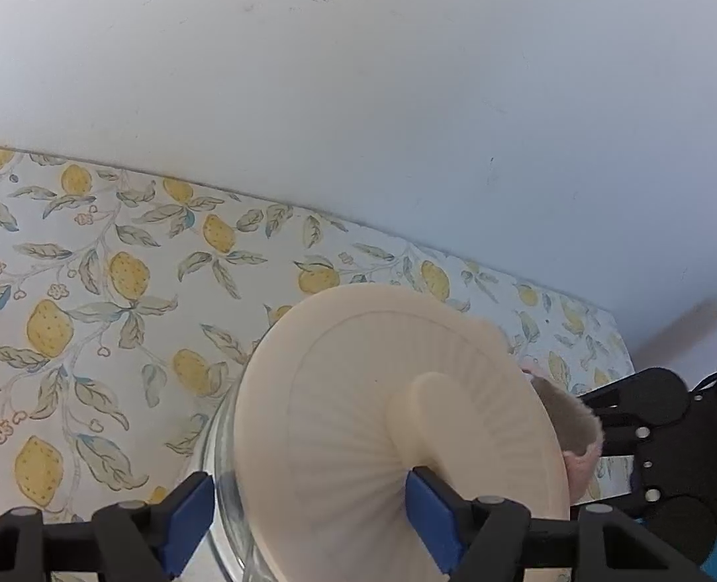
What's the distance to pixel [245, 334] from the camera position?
0.371 metres
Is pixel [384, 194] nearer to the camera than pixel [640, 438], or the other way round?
pixel [640, 438]
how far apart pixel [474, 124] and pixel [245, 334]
0.282 metres
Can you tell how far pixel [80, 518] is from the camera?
0.230 metres
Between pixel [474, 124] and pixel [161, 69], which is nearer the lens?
pixel [161, 69]
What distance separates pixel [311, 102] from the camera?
0.403 metres
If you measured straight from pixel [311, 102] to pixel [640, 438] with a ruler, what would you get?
0.352 metres
